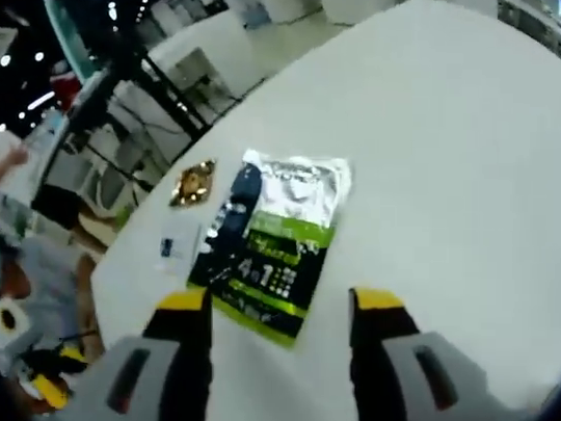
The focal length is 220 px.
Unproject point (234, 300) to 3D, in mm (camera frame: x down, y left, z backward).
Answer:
(75, 38, -166)

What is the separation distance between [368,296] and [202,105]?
2.037 metres

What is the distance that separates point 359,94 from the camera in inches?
8.56

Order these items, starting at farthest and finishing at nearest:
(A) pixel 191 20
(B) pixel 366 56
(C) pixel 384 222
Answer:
1. (A) pixel 191 20
2. (B) pixel 366 56
3. (C) pixel 384 222

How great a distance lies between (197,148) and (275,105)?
4.83 inches

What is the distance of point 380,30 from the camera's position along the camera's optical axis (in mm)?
274

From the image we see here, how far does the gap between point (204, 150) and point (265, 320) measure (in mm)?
224

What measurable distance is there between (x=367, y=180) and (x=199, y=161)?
0.669 ft

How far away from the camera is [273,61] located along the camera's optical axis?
6.019 feet

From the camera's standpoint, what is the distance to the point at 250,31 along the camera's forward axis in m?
2.759

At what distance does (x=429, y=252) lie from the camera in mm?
129

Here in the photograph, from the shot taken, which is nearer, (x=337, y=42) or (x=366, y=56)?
(x=366, y=56)

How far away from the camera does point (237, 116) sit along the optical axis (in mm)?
281

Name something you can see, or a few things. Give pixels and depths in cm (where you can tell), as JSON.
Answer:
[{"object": "pale little sachet", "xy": [178, 244], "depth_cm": 21.8}, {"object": "small gold sachet", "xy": [193, 184], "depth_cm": 24.7}, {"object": "white table", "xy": [466, 134]}]

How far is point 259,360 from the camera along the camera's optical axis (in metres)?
0.140

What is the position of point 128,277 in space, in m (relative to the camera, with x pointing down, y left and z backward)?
(0.094, 0.204, -0.232)

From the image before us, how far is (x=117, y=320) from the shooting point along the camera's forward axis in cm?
20.8

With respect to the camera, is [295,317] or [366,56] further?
[366,56]
